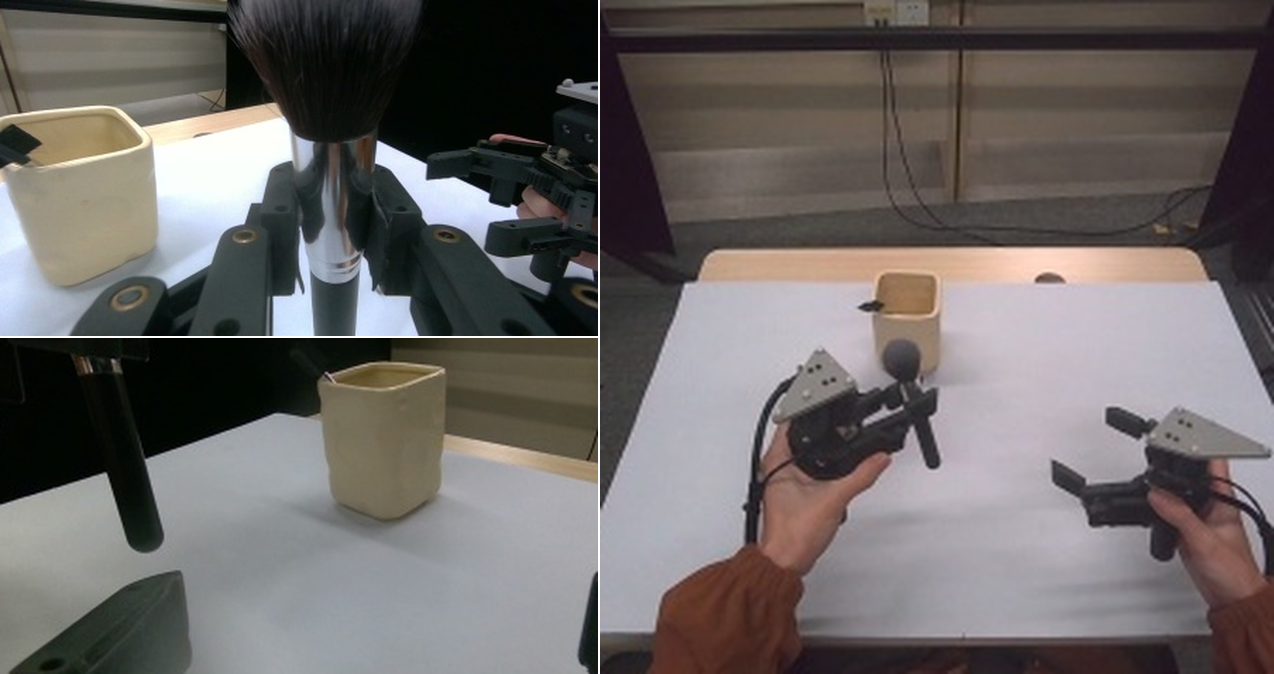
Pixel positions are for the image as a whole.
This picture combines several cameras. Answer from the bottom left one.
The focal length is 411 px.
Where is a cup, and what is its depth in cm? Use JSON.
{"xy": [387, 437], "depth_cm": 29.6}
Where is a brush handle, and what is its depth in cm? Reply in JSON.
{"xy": [127, 465], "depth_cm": 17.2}
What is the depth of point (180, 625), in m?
0.085
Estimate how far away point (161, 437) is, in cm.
76.3
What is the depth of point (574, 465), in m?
0.448
